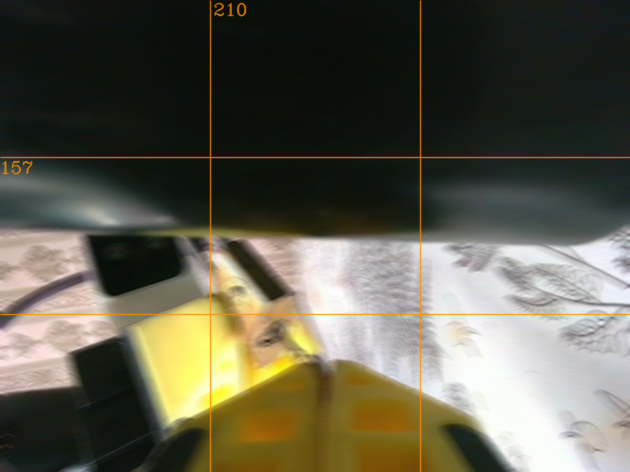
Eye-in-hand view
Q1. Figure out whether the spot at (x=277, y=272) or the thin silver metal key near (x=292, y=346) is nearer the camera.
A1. the thin silver metal key near (x=292, y=346)

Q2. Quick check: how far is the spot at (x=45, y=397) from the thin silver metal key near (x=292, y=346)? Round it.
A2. 18 cm

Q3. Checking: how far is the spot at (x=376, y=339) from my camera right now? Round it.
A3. 23 cm

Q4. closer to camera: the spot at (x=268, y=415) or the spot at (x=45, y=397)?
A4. the spot at (x=268, y=415)

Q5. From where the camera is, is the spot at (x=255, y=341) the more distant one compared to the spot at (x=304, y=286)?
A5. nope

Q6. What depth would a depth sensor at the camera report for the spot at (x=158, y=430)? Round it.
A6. 13 cm

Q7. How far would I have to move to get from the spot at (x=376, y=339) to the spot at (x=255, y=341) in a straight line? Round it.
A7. 14 cm

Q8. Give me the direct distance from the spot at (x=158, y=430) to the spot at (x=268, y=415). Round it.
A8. 8 cm

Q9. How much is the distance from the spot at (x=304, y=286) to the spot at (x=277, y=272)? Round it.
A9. 15 cm

